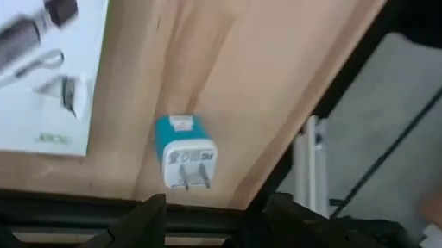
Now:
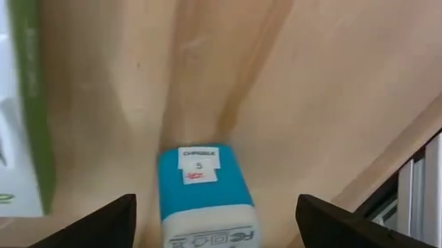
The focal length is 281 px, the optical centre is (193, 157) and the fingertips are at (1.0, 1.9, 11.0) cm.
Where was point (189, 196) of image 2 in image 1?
[178, 136]
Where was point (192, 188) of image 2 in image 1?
[179, 132]
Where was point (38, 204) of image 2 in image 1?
[85, 145]
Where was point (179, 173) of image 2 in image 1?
[172, 126]
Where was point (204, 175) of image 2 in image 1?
[185, 127]
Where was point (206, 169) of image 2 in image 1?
[186, 125]
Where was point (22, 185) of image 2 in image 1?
[79, 131]
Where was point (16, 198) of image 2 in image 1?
[73, 141]
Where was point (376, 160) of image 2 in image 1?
[278, 133]
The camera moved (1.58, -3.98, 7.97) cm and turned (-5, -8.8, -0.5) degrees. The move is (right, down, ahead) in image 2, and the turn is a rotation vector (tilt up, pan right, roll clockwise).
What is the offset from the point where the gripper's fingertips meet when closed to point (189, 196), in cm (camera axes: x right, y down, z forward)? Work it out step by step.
Match in image 1: (178, 136)
Lens distortion: small
Without the rotation = (178, 136) rotated by (5, 8.8, 0.5) degrees = (222, 111)
Shift in y = 111 − 196 = -85 px
Pixels from centre = 111 − 157 = -46 px
Depth = (focal length × move down − pixels from centre × move ahead) / shift = (281 × (-3.98) − (-46) × 7.97) / (-85) = (-1118.38 − (-366.62)) / (-85) = -751.76 / (-85) = 8.8 cm
Right of the camera = (x − centre x) × depth / focal length = (189 − 193) × 8.8 / 281 = -0.1 cm
Down from the camera = (y − centre y) × depth / focal length = (196 − 157) × 8.8 / 281 = 1.2 cm
From the fingertips = (right, down, depth) − fingertips = (-0.1, 1.2, 8.8) − (1.0, 1.9, 11.0) = (-1.1, -0.7, -2.2) cm
Between the fingers? maybe
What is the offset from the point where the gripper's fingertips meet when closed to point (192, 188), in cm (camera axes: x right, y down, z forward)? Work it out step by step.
Match in image 1: (179, 132)
Lens distortion: small
Without the rotation = (179, 132) rotated by (5, 8.8, 0.5) degrees = (223, 107)
Shift in y = 107 − 188 = -81 px
Pixels from centre = 107 − 157 = -50 px
Depth = (focal length × move down − pixels from centre × move ahead) / shift = (281 × (-3.98) − (-50) × 7.97) / (-81) = (-1118.38 − (-398.5)) / (-81) = -719.88 / (-81) = 8.9 cm
Right of the camera = (x − centre x) × depth / focal length = (192 − 193) × 8.9 / 281 = 0.0 cm
Down from the camera = (y − centre y) × depth / focal length = (188 − 157) × 8.9 / 281 = 1.0 cm
From the fingertips = (right, down, depth) − fingertips = (0.0, 1.0, 8.9) − (1.0, 1.9, 11.0) = (-1.0, -0.9, -2.1) cm
Between the fingers? maybe
